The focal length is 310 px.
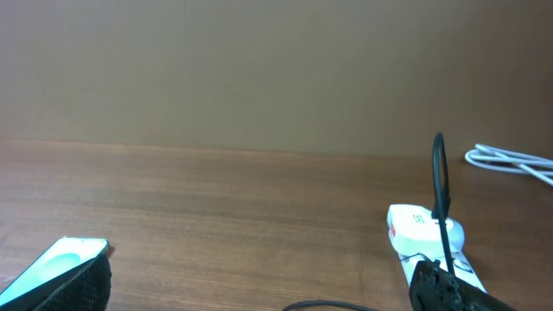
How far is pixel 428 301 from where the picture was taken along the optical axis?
87mm

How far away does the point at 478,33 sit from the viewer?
1.759ft

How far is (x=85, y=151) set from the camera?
2.072ft

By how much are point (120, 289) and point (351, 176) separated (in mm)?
396

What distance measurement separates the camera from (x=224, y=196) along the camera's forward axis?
487mm

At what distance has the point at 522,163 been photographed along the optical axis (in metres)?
0.584

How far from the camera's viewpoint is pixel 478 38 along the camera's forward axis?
0.540m

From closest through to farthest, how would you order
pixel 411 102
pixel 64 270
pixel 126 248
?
pixel 64 270 < pixel 126 248 < pixel 411 102

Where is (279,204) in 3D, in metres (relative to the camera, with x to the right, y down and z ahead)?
(0.004, 0.074, 0.471)

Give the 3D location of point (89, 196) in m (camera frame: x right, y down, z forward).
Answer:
(-0.294, 0.065, 0.474)

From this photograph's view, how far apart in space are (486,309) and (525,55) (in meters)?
0.641

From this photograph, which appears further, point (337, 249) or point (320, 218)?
point (320, 218)

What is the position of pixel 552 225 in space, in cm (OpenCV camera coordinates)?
(37.6, 9.6, 44.0)

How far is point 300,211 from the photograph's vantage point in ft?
1.499

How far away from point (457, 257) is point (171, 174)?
1.441 ft

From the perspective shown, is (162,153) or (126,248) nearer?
(126,248)

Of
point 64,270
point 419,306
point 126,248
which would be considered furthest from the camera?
point 126,248

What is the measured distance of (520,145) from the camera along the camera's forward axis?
24.08 inches

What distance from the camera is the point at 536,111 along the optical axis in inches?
22.93

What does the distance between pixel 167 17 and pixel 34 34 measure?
0.918ft

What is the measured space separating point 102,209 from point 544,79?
29.85 inches

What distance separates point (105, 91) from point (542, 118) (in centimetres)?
84.0
